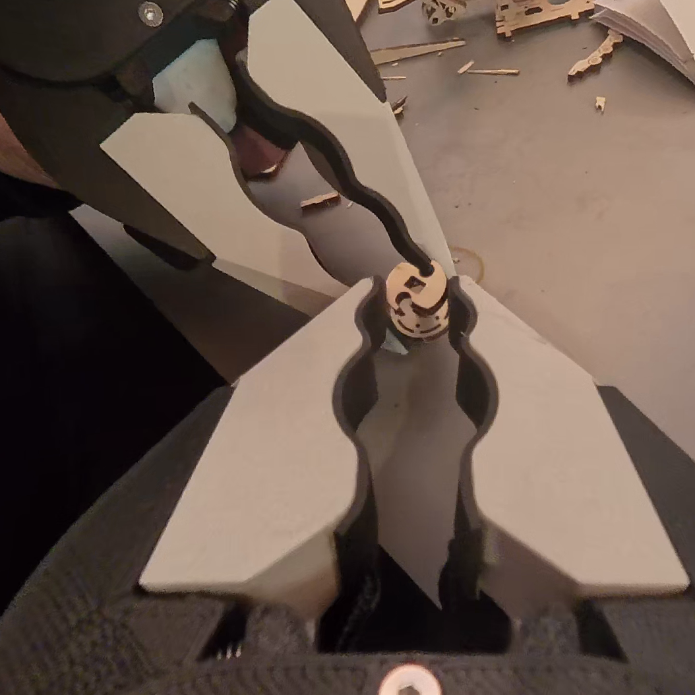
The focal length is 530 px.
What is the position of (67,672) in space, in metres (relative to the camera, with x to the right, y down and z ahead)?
(-0.028, 0.033, 0.060)

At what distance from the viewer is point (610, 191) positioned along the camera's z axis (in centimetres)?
19.0

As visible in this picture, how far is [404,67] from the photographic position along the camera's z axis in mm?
279

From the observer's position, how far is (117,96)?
155mm

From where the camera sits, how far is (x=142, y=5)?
14.2cm

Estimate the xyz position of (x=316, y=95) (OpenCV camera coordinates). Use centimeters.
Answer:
(-0.7, -7.3, 15.4)

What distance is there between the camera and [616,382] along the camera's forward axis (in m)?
0.155

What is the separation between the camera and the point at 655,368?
153 mm

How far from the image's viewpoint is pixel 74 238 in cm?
31.4

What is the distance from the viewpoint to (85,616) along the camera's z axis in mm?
65

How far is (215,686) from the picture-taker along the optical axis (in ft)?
0.175
